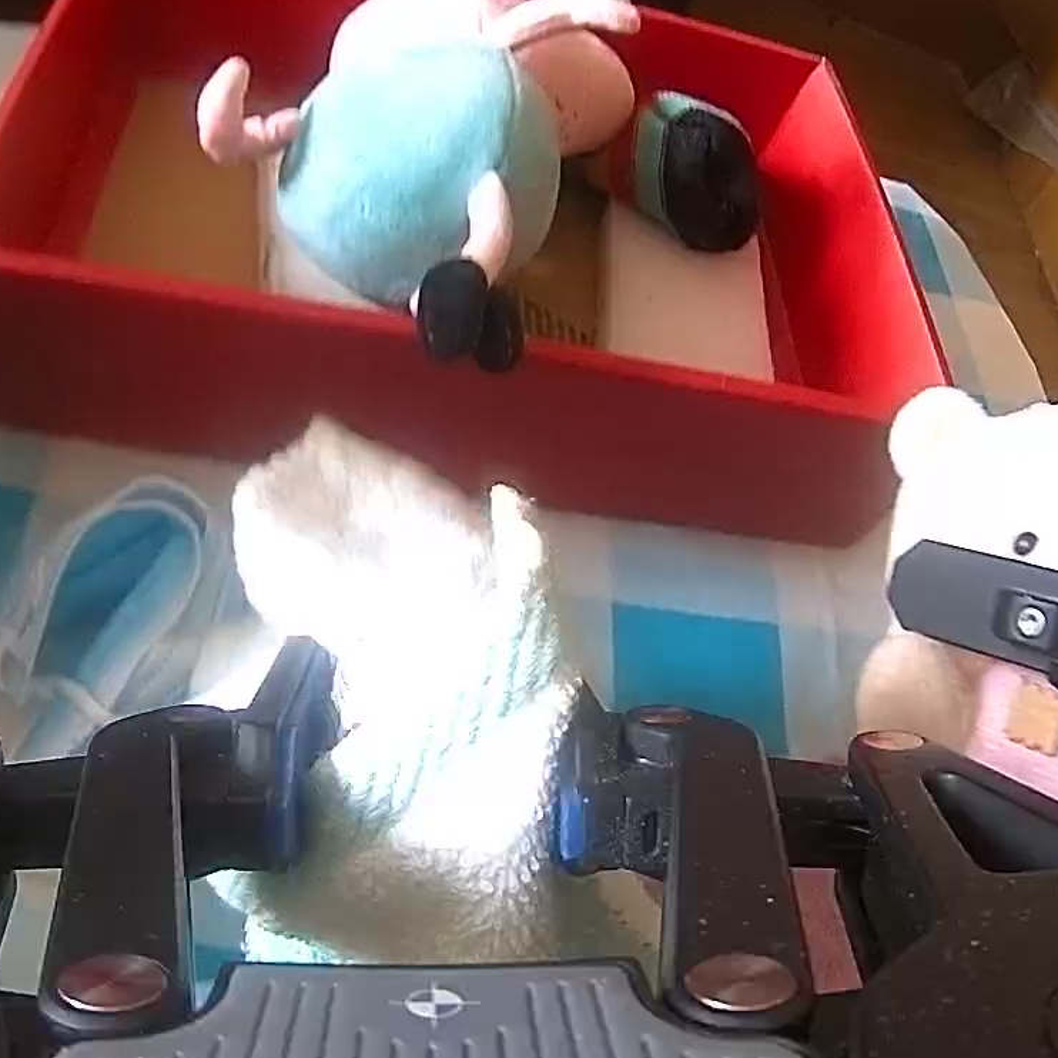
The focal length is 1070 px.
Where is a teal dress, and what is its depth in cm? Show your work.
Position in the image: (382, 164)
Opposite edges: (282, 220), (555, 119)
Size in the image = sqrt((555 - 282)^2 + (220 - 119)^2) = 291 px
Actual size: about 7.5 cm
Depth = focal length * actual size / size in the image = 1070 * 7.5 / 291 = 27.6 cm
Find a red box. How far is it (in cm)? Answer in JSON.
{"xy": [66, 344], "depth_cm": 25.6}
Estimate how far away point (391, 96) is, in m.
0.257
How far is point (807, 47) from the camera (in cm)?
107.6
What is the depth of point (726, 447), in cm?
28.4
